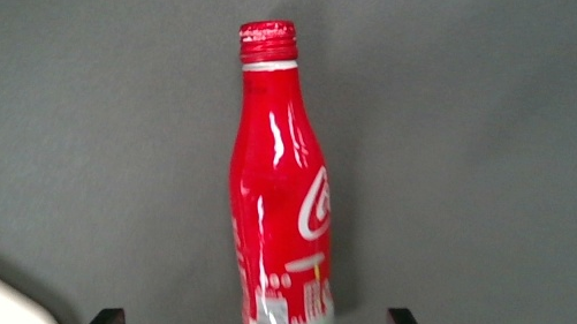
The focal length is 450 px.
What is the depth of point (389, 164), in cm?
25.6
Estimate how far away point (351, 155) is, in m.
0.254
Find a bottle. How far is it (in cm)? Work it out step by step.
Position in the image: (280, 193)
Endpoints: (232, 207), (328, 198)
Size in the image = sqrt((328 - 232)^2 + (207 - 198)^2) = 96 px
Physical size: about 4.4 cm
Depth = focal length * physical size / size in the image = 450 * 4.4 / 96 = 20.6 cm
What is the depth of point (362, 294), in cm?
27.5
